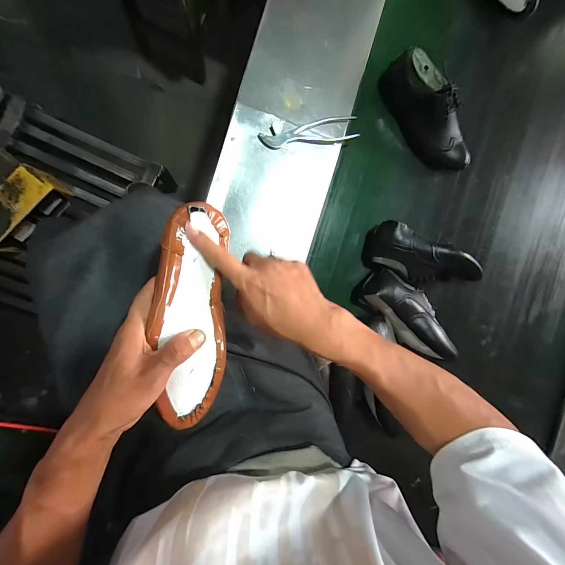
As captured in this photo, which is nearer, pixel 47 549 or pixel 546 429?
pixel 47 549

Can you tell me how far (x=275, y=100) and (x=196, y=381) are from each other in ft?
1.760

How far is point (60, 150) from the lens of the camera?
0.960m

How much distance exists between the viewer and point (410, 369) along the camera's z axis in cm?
31.1

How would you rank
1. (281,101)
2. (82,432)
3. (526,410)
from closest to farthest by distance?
(82,432)
(281,101)
(526,410)

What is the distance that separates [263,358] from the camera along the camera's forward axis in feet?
1.364

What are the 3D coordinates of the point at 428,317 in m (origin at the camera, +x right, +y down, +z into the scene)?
(0.305, 0.073, 0.613)

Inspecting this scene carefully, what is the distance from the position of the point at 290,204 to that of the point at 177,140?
92.7 centimetres

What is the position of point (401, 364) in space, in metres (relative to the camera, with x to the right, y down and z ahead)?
(0.127, 0.087, 0.312)

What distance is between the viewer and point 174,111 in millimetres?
1219

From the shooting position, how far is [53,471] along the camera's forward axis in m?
0.258

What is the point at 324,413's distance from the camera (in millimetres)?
421

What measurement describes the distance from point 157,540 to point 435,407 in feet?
0.916

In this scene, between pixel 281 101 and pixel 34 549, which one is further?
pixel 281 101

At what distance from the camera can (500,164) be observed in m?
0.718

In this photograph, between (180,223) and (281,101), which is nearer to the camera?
(180,223)

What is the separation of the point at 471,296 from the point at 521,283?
16.5 cm

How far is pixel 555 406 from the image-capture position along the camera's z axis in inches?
29.86

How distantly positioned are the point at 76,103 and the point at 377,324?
4.721 ft

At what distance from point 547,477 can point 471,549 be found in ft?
0.300

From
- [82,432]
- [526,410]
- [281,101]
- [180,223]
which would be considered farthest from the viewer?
[526,410]

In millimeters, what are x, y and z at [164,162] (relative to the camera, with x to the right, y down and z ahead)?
(-504, -515, 1261)

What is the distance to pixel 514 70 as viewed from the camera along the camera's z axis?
0.708 meters
